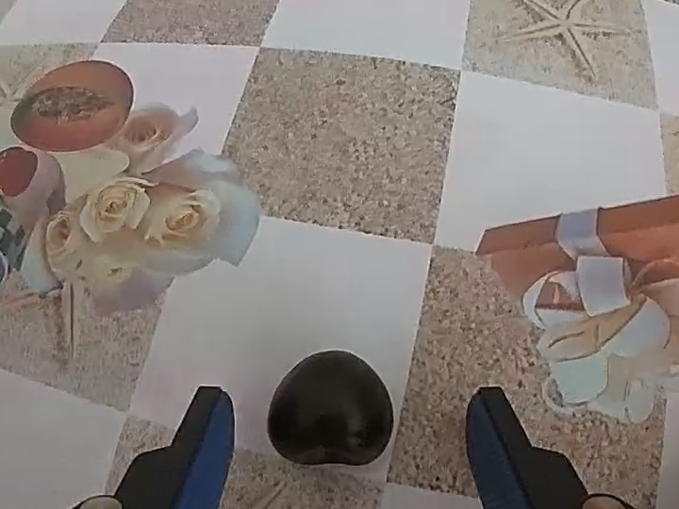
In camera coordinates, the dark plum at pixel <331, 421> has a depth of eleven centimetres.
